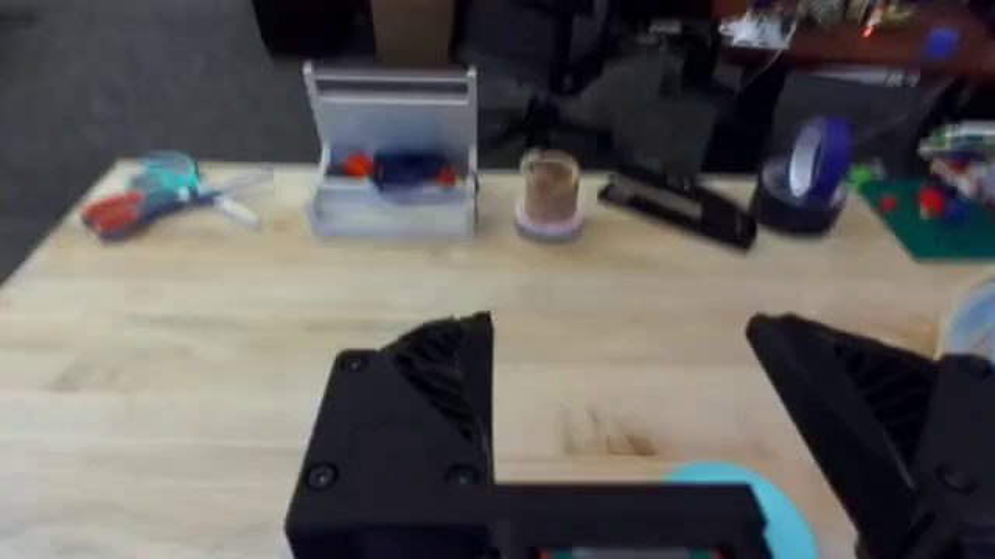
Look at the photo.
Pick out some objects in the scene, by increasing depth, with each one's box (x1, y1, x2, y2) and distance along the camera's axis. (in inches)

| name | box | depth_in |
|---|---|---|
| blue tape roll | [664, 461, 818, 559] | 15.7 |
| blue tape roll | [788, 116, 850, 203] | 23.7 |
| brown tape roll | [516, 149, 580, 239] | 24.4 |
| black tape roll | [749, 158, 847, 236] | 25.0 |
| black stapler | [599, 163, 757, 252] | 25.3 |
| scissors | [81, 152, 272, 241] | 26.9 |
| black office chair | [451, 0, 613, 151] | 72.4 |
| cardboard box | [370, 0, 454, 68] | 107.9 |

